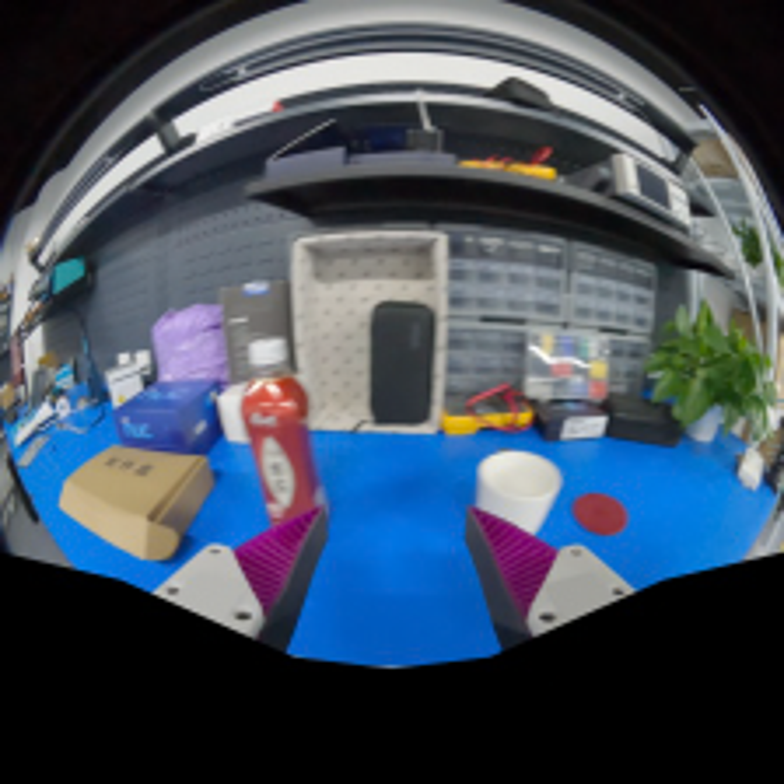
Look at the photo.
From this camera angle, which side of the bottle located at column 278, row 446 should you search to find the cup: right or left? Answer in JSON.
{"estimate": "right"}
Swinging the camera right or left would put the cup closer to the centre of view. Which is it? Answer in JSON.
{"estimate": "right"}
Suppose the robot wants the purple container located at column 190, row 341 dead centre in its view. Should it rotate the camera left or right? Answer in JSON.
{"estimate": "left"}
